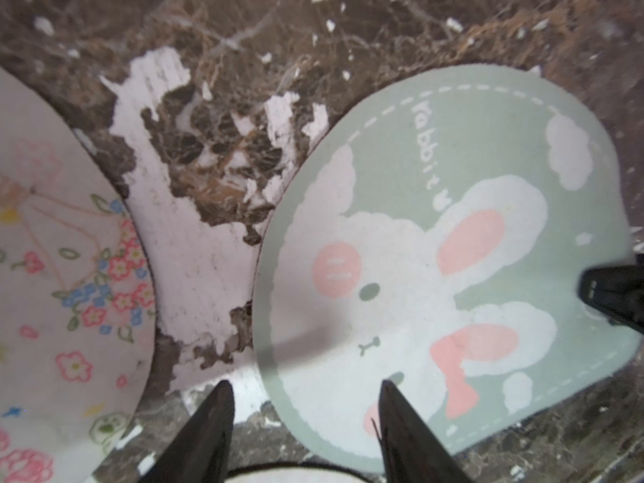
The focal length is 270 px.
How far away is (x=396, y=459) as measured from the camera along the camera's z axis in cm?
8.2

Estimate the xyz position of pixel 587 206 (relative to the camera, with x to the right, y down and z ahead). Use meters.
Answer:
(0.128, -0.016, 0.139)

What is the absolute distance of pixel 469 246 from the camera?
0.404 ft

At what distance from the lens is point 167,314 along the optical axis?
0.09 m

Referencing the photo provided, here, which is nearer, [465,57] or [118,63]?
[118,63]

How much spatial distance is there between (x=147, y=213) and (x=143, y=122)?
2.6cm

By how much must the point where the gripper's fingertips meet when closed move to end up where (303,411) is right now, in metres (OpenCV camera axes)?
(-0.003, 0.020, 0.023)

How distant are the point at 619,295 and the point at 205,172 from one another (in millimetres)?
196

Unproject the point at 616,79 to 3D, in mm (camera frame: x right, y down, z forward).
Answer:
(135, -70, 132)

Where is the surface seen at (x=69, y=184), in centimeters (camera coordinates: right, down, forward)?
(-7.3, -1.6, 7.4)

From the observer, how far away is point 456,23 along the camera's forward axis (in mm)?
102

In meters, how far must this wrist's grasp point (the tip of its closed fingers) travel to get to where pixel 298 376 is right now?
0.02

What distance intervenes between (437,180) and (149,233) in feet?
0.35

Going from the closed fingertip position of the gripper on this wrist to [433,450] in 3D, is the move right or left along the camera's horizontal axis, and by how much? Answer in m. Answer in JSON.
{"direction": "right", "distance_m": 0.032}

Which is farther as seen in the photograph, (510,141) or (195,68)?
(510,141)

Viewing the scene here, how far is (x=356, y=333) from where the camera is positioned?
0.385 feet

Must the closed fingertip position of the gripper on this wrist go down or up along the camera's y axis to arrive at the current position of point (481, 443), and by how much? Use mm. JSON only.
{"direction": "down", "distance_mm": 61}

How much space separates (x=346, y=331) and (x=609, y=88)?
0.16 meters

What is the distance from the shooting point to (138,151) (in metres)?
0.08

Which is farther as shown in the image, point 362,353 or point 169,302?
point 362,353

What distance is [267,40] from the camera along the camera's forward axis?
0.275ft

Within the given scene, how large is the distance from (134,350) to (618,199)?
0.23 metres

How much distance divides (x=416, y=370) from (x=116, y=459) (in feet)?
0.42

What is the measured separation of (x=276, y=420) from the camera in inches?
4.62

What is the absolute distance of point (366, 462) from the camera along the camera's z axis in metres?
0.14
